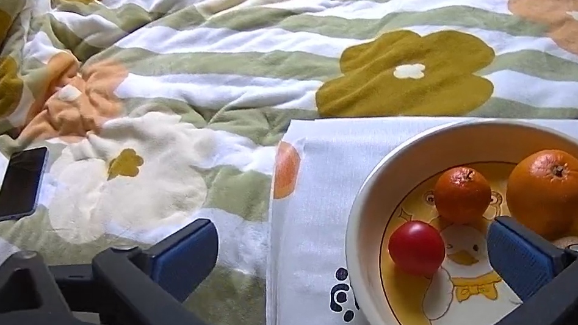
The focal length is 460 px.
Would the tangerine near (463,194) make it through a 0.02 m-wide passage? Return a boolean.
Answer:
False
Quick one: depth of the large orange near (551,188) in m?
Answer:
~0.25 m
